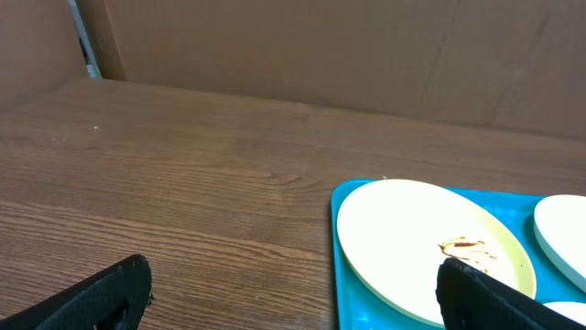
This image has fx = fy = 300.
Prompt: Would the centre of the photo get closer to the yellow plate at <404, 218> if the yellow plate at <404, 218> were nudged slightly leftward?
Response: Yes.

Prompt: Would a gripper entering from the right border of the photo reach the yellow plate at <404, 218> sooner than one entering from the left border?
Response: Yes.

